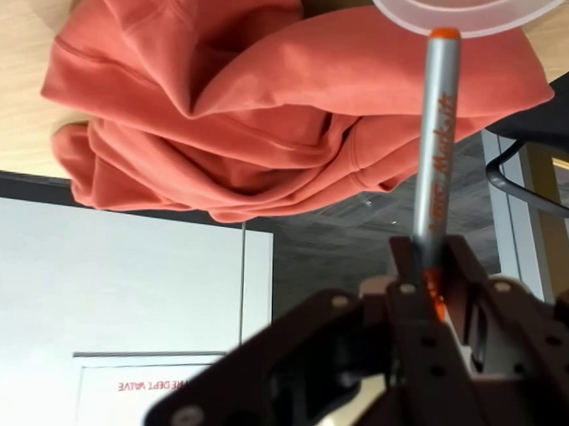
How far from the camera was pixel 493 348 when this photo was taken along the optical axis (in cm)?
11.3

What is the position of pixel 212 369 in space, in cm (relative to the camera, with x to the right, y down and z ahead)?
(-1.4, 3.2, 9.8)

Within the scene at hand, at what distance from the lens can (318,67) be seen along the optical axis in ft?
1.034

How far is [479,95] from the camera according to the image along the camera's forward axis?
326 millimetres

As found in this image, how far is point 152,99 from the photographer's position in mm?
380

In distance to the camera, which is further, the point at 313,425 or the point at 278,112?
the point at 278,112

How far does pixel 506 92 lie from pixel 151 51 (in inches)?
9.23

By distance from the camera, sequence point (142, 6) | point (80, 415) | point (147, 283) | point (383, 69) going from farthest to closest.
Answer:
1. point (147, 283)
2. point (80, 415)
3. point (383, 69)
4. point (142, 6)

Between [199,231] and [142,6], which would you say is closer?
[142,6]

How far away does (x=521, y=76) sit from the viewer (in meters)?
0.314

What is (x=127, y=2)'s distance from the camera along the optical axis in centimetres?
28.9

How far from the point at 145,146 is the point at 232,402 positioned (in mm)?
354

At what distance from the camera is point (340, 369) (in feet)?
0.396

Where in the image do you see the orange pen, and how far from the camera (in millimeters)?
(437, 144), 147 millimeters

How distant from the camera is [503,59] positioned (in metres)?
0.315

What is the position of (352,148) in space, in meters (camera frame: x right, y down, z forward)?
(0.060, -0.057, 0.416)

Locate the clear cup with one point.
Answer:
(497,19)

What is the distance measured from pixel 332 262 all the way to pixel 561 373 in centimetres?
387.7

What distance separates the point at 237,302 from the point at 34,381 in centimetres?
108.4
